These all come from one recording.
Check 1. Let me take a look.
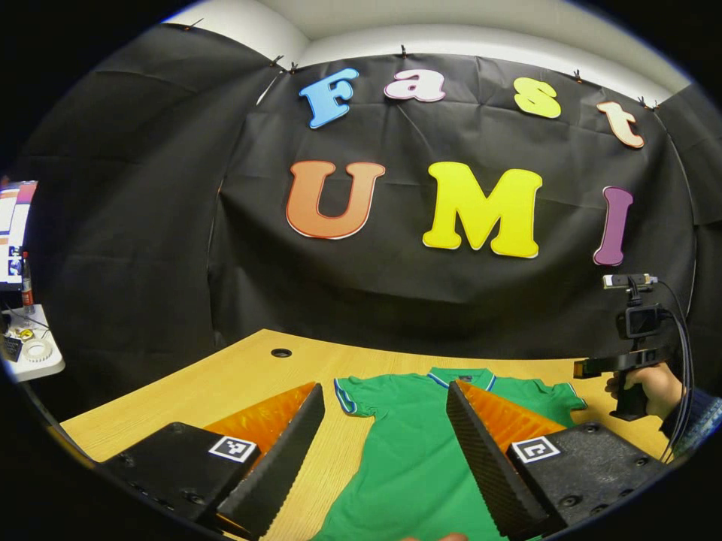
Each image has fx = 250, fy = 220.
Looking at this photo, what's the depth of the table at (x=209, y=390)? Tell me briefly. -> Approximately 357 mm.
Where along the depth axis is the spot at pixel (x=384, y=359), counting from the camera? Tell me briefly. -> About 600 mm.
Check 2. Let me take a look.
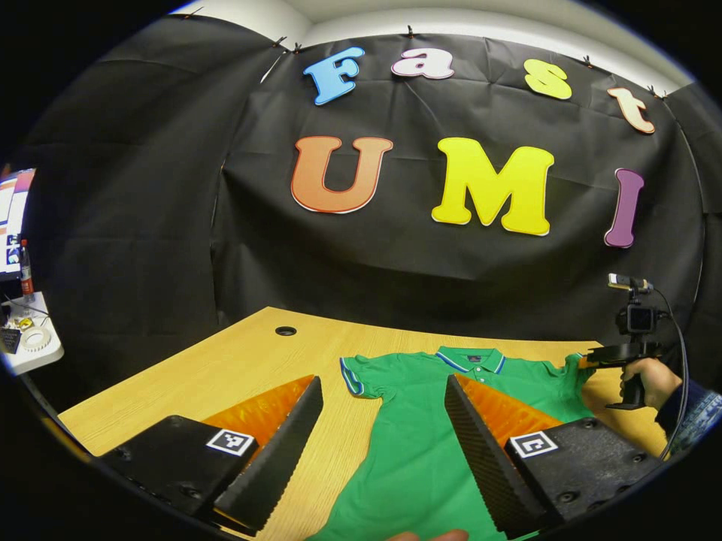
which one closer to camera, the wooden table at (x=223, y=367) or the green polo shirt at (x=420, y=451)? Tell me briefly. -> That's the green polo shirt.
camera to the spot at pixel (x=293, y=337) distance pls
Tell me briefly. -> Around 563 mm.
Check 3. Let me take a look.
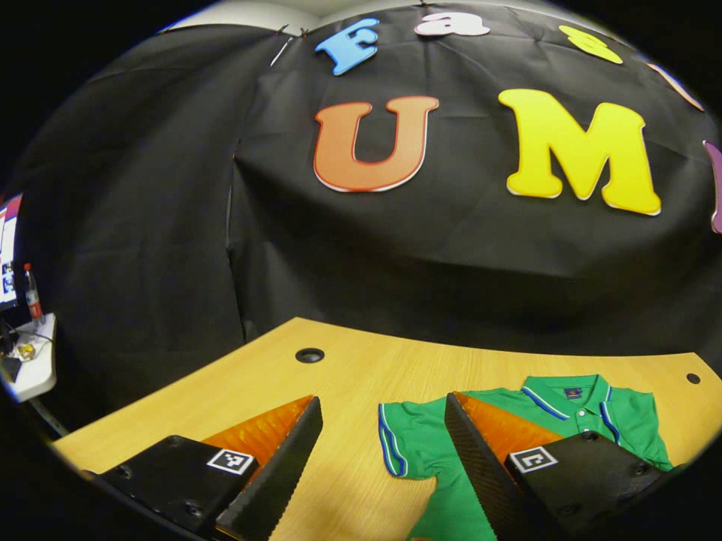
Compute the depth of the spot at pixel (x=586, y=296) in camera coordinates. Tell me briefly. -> Roughly 334 mm.
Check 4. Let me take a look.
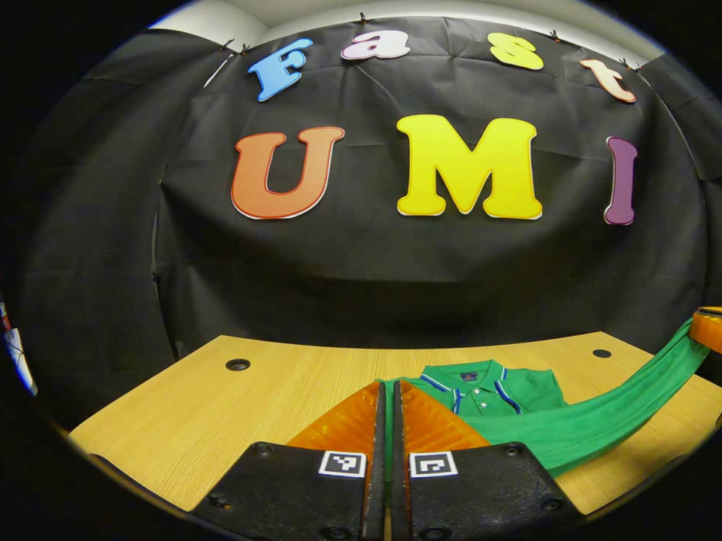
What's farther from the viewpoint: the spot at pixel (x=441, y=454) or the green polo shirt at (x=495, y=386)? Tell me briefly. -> The green polo shirt at (x=495, y=386) sits farther back.
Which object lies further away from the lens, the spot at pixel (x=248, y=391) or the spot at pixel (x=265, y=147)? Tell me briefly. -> I think the spot at pixel (x=265, y=147).
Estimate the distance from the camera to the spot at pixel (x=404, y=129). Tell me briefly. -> Estimated at 497 mm.
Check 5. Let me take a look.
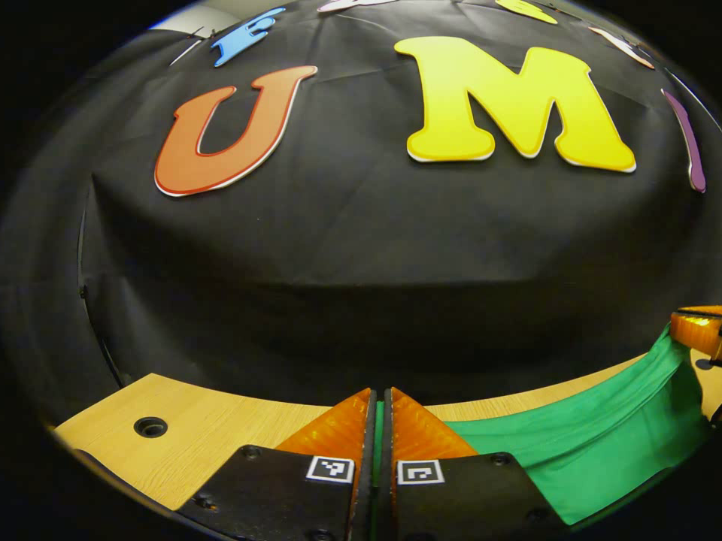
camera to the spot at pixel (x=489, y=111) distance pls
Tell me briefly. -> Approximately 215 mm.
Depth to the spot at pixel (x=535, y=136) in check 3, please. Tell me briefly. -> It's 314 mm away.
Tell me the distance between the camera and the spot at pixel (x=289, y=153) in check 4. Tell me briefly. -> Maybe 555 mm.
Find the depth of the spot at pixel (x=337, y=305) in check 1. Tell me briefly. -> That's 753 mm.
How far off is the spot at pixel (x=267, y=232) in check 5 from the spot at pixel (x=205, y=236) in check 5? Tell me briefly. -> Looks like 107 mm.
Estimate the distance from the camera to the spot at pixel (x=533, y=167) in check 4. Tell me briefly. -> Approximately 413 mm.
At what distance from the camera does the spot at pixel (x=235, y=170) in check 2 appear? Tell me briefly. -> Close to 717 mm.
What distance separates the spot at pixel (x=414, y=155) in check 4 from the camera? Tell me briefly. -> Somewhere near 506 mm.
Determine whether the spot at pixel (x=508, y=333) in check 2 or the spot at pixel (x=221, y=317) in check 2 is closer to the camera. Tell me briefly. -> The spot at pixel (x=508, y=333) in check 2 is nearer.
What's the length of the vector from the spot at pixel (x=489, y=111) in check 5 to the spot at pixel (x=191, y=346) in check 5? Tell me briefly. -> Approximately 626 mm.
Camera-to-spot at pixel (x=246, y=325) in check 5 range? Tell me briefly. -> I'd say 320 mm.
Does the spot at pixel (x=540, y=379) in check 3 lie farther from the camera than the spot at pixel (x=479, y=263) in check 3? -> nope
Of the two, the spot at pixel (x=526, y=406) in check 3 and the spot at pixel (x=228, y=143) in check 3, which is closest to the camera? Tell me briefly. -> Pretty sure it's the spot at pixel (x=526, y=406) in check 3.
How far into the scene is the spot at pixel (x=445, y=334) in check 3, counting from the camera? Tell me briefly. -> 525 mm.
